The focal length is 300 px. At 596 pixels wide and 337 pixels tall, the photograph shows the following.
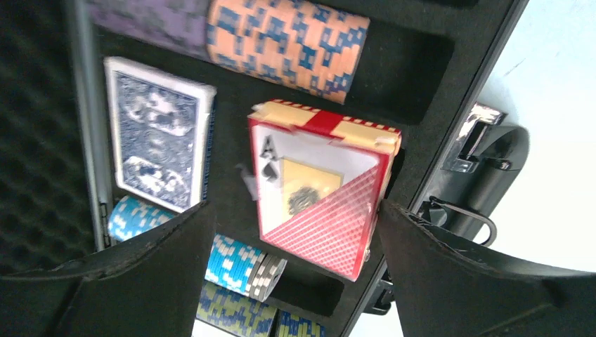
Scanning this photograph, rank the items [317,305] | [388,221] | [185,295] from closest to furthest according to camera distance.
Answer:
[185,295]
[388,221]
[317,305]

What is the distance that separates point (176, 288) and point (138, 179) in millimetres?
128

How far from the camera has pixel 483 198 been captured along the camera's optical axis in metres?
0.183

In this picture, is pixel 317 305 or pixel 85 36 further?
pixel 317 305

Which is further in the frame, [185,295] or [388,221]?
[388,221]

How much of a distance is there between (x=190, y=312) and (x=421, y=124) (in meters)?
0.130

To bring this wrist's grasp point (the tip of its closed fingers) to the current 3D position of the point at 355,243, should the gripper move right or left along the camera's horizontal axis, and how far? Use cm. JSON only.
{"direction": "right", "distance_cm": 3.0}

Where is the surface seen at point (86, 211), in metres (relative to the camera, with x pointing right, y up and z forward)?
(-0.175, -0.035, 0.246)

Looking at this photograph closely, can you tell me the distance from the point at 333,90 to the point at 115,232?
0.624 ft

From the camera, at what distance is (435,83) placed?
138 mm

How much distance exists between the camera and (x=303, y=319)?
231mm

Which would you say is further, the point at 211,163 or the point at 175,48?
the point at 211,163

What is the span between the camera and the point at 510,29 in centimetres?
12.0

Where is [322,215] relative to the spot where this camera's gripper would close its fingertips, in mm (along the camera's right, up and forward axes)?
(13, -5, 1)

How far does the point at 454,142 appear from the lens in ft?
0.479

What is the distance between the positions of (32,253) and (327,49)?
288 mm

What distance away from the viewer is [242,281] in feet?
0.668

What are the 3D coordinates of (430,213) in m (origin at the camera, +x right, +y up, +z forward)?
(0.083, -0.028, 0.191)

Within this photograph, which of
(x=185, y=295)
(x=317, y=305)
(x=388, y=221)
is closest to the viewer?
(x=185, y=295)

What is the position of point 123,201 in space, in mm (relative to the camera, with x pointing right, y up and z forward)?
(-130, -24, 221)

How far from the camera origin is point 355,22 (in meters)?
0.127

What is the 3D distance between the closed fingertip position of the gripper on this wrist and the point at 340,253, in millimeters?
37

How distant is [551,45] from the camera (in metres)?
0.160

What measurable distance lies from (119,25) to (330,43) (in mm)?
109

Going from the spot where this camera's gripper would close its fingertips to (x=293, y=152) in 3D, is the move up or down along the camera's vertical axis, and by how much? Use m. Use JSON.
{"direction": "up", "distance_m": 0.026}

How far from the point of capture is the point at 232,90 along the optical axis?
163 mm
